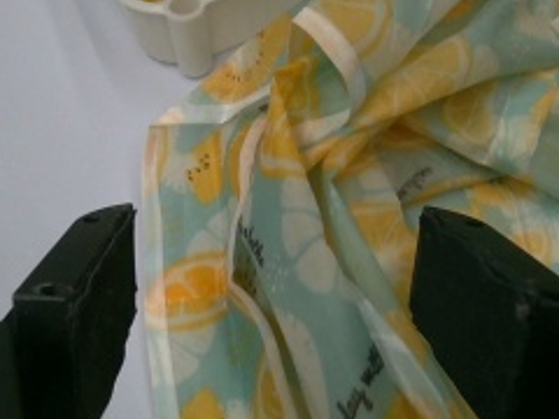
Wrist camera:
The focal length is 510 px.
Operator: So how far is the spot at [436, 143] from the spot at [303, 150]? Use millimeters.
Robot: 60 mm
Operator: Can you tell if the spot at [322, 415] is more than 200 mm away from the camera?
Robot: No
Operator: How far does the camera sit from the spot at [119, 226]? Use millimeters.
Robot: 88 mm
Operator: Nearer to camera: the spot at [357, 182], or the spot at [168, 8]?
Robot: The spot at [357, 182]
